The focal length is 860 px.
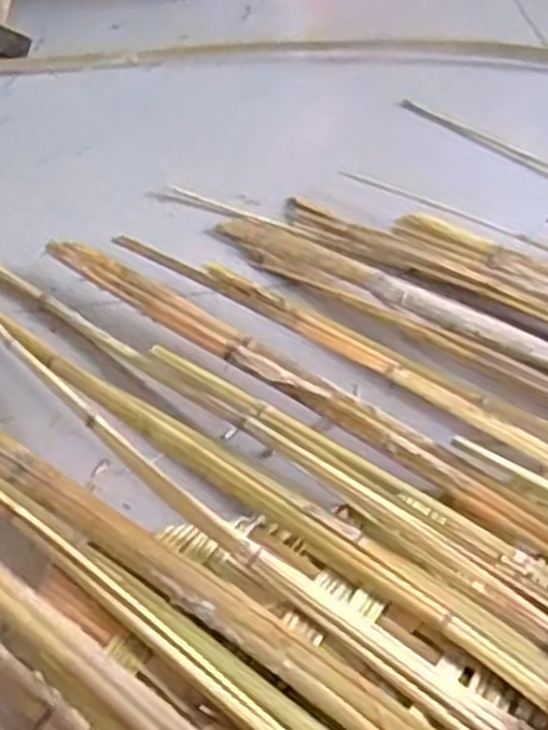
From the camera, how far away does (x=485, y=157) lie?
85.4 cm

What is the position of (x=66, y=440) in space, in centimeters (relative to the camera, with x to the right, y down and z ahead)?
(-15.5, 5.7, 62.8)

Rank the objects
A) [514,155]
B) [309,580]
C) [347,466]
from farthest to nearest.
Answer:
[514,155]
[347,466]
[309,580]

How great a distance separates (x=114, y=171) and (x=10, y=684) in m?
0.540

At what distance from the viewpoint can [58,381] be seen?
2.046 ft

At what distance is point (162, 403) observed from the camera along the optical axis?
2.106 feet

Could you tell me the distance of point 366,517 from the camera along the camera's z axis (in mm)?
558

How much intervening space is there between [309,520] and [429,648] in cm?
10.3

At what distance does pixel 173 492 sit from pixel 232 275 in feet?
0.749

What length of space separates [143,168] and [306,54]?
0.247 m

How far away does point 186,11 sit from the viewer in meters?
1.035

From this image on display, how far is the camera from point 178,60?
939mm

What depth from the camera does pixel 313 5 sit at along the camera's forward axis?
1.084 meters

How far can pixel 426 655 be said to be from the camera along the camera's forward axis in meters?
0.505

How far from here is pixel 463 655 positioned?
506mm

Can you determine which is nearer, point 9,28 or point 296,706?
point 296,706

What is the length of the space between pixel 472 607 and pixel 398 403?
17.0cm

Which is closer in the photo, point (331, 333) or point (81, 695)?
point (81, 695)

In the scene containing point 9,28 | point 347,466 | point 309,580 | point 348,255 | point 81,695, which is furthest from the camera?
point 9,28

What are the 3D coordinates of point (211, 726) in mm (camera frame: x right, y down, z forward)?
(-35, 197, 466)

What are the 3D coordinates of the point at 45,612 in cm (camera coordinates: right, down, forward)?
(-12.0, 13.0, 43.9)

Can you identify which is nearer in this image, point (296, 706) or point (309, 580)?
point (296, 706)

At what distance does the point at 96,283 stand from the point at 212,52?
1.230 feet
